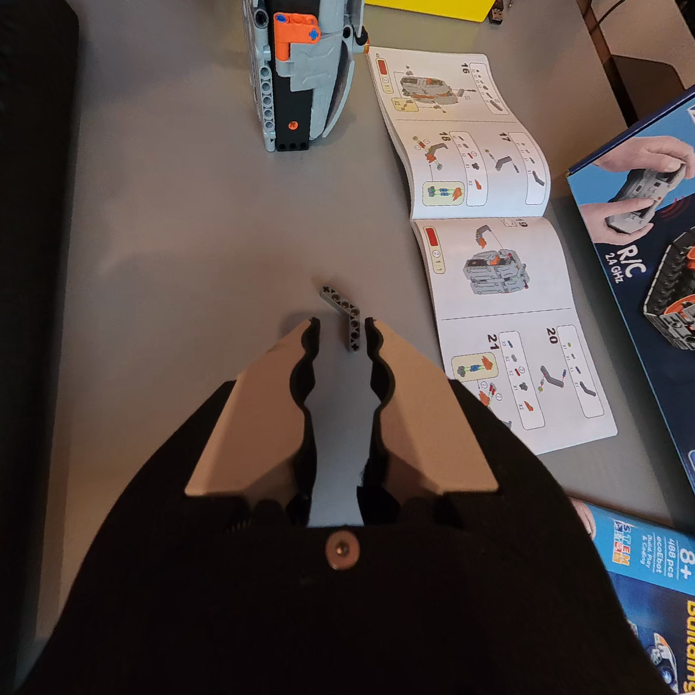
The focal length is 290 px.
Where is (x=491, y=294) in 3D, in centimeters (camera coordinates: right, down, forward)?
(10.9, -4.0, 22.0)

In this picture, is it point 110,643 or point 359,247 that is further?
point 359,247

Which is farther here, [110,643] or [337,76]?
[337,76]

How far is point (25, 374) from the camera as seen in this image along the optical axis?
0.481ft

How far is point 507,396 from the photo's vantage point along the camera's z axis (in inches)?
8.12

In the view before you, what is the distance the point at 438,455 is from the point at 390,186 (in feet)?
0.740

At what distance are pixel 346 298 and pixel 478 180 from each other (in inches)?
5.73

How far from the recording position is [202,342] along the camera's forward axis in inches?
7.02

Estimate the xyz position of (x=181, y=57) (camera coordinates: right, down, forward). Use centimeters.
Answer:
(-12.8, -22.5, 22.5)

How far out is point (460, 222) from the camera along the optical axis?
230mm

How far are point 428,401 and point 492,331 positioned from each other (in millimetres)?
156

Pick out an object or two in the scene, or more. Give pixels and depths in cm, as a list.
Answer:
- bent grey beam (354,313): 19.9 cm

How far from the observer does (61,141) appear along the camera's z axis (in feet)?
0.599

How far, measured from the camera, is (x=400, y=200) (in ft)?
0.762

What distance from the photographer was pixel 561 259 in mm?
237

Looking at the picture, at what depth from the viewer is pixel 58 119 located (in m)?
0.183

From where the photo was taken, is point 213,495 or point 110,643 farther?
point 213,495

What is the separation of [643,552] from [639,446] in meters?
0.070
